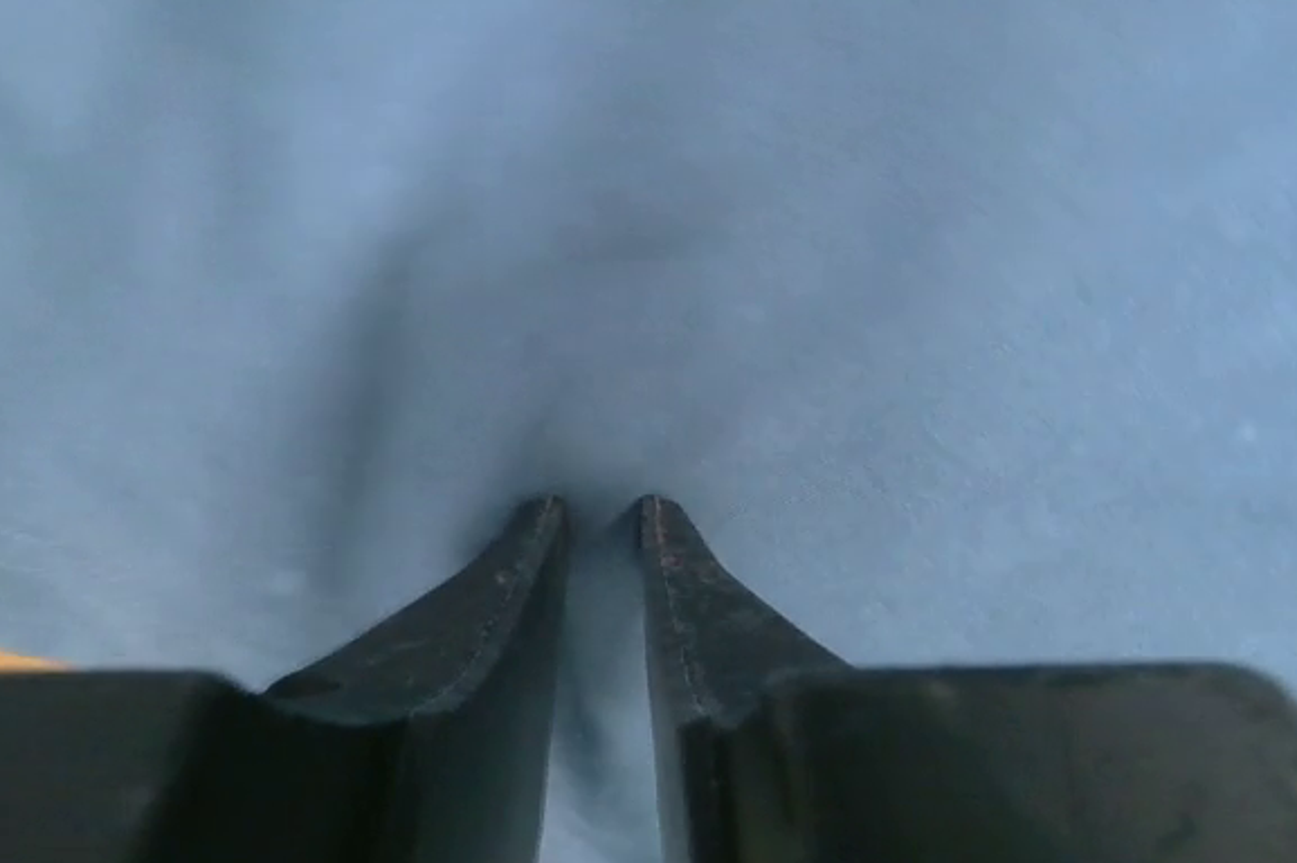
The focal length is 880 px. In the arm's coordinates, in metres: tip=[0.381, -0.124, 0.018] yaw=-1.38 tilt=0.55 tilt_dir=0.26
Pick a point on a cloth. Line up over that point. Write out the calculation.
Cloth: at (882, 214)
Going straight down, the gripper lands at: (601, 512)
Offset right in the image: about 0.041 m
Offset up in the image: about 0.051 m
Image right, in the arm's axes = (cos(yaw), sin(yaw)) = (cos(-1.38), sin(-1.38)) = (0.190, -0.982)
Image up, in the arm's axes = (-sin(yaw), cos(yaw)) = (0.982, 0.190)
Move = offset right * image right + offset up * image up = 0.041 * (0.190, -0.982) + 0.051 * (0.982, 0.190) = (0.058, -0.031) m
Goal = tip + move = (0.381, -0.124) + (0.058, -0.031) = (0.439, -0.155) m
Distance to move = sqrt(0.058^2 + (-0.031)^2) = 0.066 m
Already lined up (within 0.02 m)? 0.066 >= 0.02, so no
